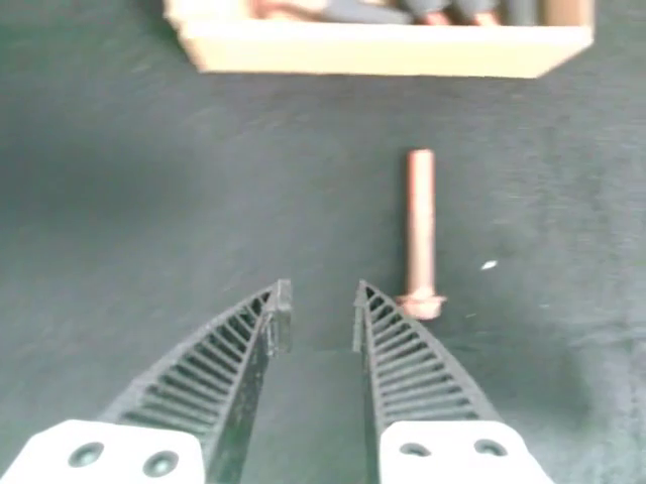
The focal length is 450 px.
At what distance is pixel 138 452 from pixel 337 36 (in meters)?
0.14

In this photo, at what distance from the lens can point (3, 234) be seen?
0.20m

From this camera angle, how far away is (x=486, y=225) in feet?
0.68

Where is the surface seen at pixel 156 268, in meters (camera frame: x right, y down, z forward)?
(-0.073, 0.010, 0.200)

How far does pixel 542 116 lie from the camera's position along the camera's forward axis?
210 mm

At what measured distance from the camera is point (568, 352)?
207mm

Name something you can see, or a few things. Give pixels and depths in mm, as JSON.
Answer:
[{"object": "cardboard box", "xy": [384, 45], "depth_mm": 173}, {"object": "copper bolt", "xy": [421, 232], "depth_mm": 196}]

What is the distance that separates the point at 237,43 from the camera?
0.17 meters

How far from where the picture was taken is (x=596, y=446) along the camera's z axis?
20.6cm

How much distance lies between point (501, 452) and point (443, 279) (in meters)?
0.13

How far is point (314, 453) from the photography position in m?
0.20

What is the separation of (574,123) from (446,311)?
0.10 m

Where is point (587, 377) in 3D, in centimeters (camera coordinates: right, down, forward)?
(12.0, 5.9, 20.7)

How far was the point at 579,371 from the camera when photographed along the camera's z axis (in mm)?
207

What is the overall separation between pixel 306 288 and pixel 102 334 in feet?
0.30
